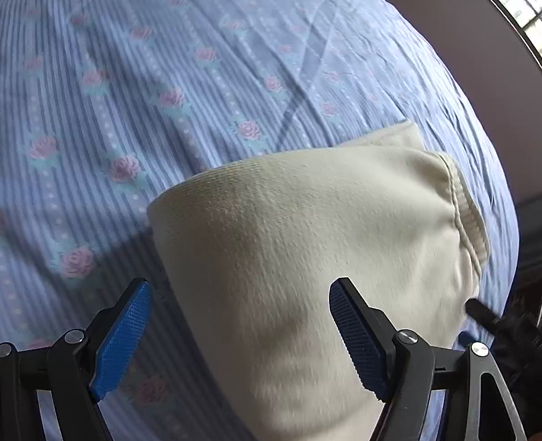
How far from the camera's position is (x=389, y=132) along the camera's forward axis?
256 millimetres

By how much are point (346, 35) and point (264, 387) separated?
1.548ft

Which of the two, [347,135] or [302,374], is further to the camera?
[347,135]

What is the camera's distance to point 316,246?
13.2 cm

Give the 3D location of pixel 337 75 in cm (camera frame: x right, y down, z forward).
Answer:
(8.7, -17.7, 30.4)

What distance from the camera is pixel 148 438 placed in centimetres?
12.1

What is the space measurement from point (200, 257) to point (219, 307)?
0.024 meters

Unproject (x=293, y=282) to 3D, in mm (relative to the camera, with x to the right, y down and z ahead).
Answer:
(11, 28, 124)

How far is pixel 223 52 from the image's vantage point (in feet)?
0.742

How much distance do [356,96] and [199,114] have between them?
21.0 centimetres

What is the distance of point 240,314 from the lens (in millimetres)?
116

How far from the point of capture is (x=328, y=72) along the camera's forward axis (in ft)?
0.974

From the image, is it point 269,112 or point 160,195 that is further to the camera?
point 269,112

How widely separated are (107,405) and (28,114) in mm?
208

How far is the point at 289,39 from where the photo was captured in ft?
0.929

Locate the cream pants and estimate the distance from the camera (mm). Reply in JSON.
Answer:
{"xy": [312, 264], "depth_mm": 130}

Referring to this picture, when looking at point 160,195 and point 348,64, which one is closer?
point 160,195

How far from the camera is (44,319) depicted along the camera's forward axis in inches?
4.45
